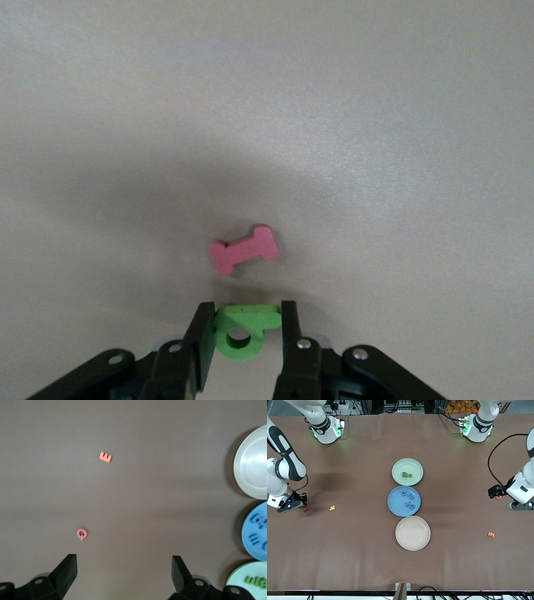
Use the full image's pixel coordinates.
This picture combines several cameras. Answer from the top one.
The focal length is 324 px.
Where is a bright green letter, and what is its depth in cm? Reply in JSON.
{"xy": [243, 331], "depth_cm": 16.7}
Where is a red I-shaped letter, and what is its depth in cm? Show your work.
Location: (243, 251)
Opposite edges: (212, 261), (275, 238)
Apparent span = √((275 - 212)² + (261 - 238)²) = 67 px
Actual span ≈ 3.2 cm
Distance from the camera = focal length · actual span / apparent span = 324 · 3.2 / 67 = 15.5 cm
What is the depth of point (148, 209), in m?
0.158
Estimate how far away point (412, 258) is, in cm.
16.3
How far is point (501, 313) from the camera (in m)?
0.166
